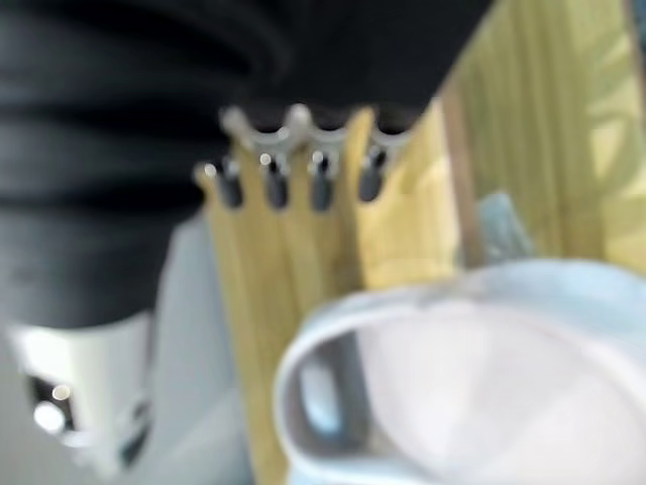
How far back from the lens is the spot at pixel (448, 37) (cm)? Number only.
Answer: 7.1
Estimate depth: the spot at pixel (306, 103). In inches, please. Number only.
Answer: 3.1
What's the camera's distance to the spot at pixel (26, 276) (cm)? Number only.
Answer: 6.7
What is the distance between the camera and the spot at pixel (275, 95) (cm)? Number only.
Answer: 7.5
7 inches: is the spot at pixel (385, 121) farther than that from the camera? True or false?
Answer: false
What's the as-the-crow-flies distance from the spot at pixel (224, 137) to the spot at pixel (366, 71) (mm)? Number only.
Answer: 36
